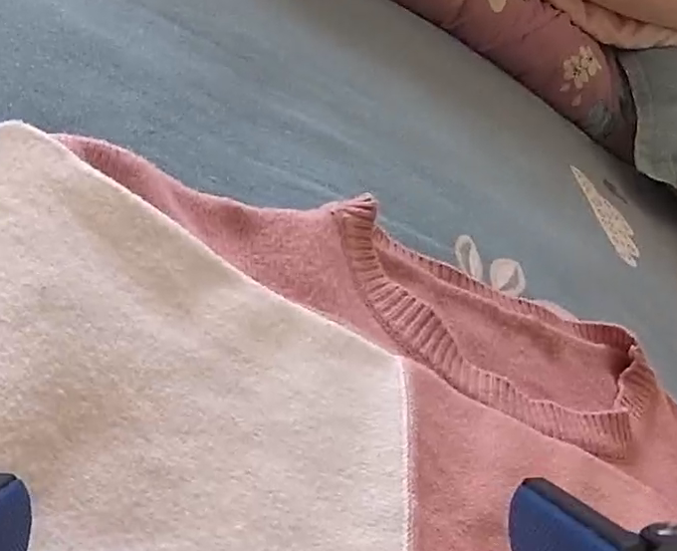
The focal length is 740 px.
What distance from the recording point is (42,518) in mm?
144

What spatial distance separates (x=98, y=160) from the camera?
9.33 inches

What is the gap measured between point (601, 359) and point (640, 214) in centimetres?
39.0

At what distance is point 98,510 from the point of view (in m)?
0.159

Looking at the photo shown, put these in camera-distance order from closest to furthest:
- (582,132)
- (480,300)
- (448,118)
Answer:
(480,300) < (448,118) < (582,132)

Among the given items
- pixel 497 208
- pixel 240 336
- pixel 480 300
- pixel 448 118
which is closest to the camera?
pixel 240 336

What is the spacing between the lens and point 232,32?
420 millimetres

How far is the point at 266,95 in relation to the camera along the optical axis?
38.8 cm

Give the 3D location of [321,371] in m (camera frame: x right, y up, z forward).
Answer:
(-0.006, -0.031, 0.244)

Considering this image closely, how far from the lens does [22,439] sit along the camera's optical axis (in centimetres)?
15.2

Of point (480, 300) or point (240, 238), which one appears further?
point (480, 300)

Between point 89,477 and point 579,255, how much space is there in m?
0.416

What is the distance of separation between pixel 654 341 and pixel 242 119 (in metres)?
0.327

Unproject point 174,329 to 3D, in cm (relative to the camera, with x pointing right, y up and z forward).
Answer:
(-4.8, -1.6, 21.6)

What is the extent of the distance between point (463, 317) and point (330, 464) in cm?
14.3

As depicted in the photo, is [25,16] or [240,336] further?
[25,16]

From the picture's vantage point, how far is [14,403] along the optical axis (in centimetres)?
15.5

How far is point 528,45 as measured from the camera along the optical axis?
2.614ft

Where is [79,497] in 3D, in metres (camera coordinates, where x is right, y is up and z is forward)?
(-0.059, -0.051, 0.157)

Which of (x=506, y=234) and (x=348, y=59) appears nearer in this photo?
(x=506, y=234)

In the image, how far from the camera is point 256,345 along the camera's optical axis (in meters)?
0.235

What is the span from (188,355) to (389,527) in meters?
0.078

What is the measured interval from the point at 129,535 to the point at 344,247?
16.8 centimetres
